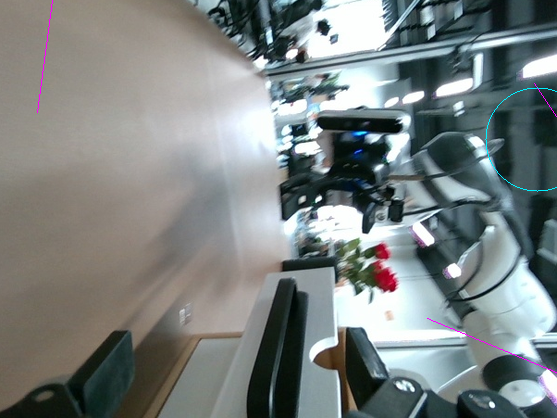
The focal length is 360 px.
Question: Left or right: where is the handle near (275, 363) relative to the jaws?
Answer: right

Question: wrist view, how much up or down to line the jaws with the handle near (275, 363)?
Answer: 52 mm down

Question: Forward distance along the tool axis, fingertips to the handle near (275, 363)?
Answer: around 68 mm

